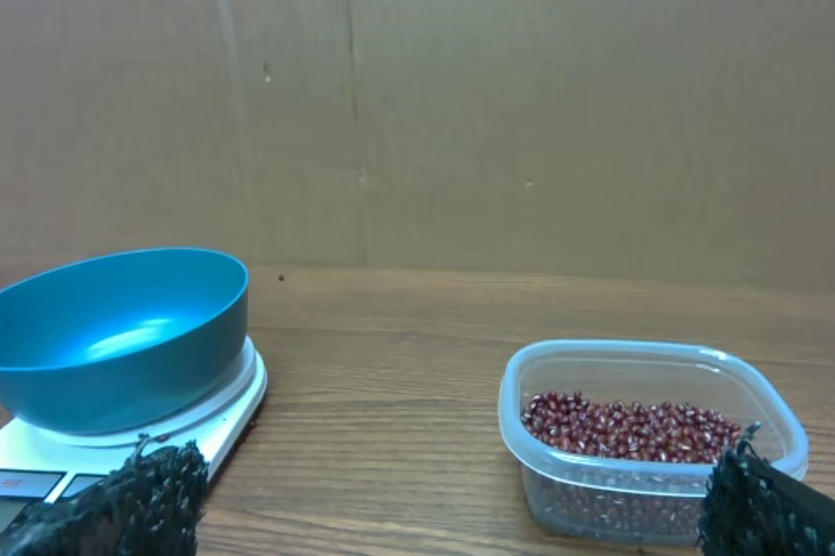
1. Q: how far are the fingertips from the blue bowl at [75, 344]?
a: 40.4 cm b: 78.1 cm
a: 40.4 cm
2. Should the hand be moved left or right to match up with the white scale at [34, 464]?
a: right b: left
b: left
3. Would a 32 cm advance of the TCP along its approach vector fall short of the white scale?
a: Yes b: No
b: No
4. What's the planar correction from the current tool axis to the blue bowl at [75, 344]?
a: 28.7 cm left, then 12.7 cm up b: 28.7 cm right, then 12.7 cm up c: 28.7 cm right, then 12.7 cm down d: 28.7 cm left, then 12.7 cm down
d: 28.7 cm left, then 12.7 cm down
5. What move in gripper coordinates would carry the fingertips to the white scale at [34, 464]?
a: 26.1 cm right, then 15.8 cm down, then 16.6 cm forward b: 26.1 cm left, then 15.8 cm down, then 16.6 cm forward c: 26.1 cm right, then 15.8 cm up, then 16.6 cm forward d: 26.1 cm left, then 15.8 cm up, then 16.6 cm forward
b: 26.1 cm left, then 15.8 cm down, then 16.6 cm forward
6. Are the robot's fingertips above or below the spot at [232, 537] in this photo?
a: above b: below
a: above
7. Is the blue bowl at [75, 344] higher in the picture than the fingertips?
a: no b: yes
b: yes
